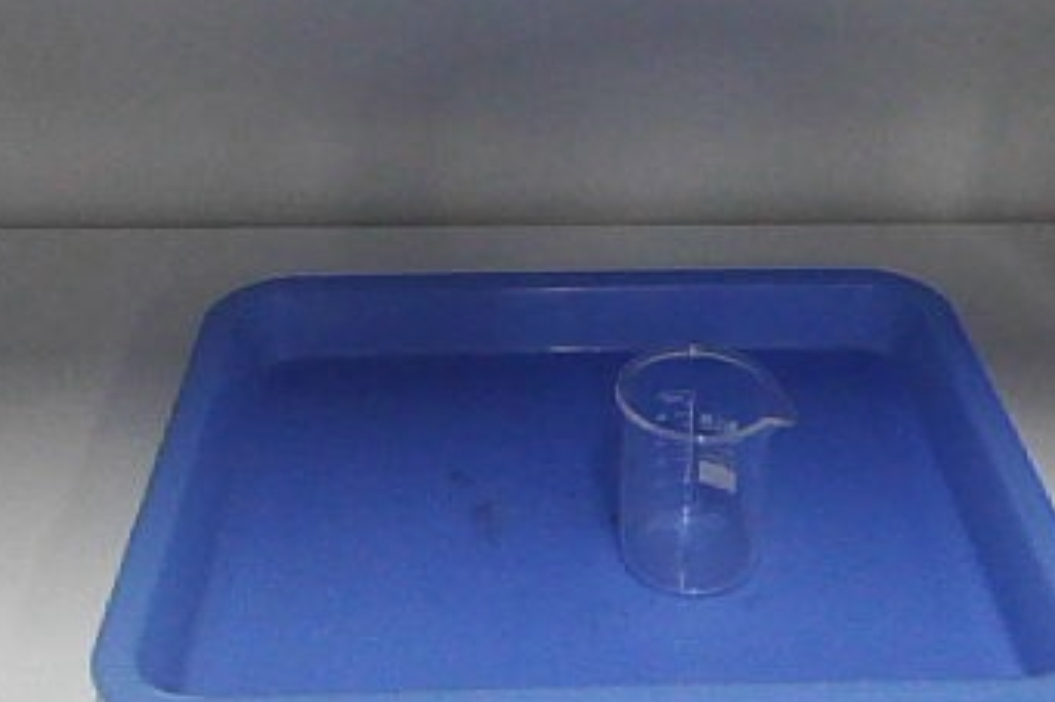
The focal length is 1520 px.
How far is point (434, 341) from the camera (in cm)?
69.1
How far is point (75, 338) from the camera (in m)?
0.713
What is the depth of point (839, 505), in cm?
60.1
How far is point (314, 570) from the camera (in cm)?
56.5
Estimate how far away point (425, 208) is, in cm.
82.0
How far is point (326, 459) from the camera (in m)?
0.624
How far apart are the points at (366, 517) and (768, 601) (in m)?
0.158
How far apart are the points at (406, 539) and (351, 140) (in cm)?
27.8
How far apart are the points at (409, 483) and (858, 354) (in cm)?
21.6
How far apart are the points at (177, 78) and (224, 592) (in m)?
0.313
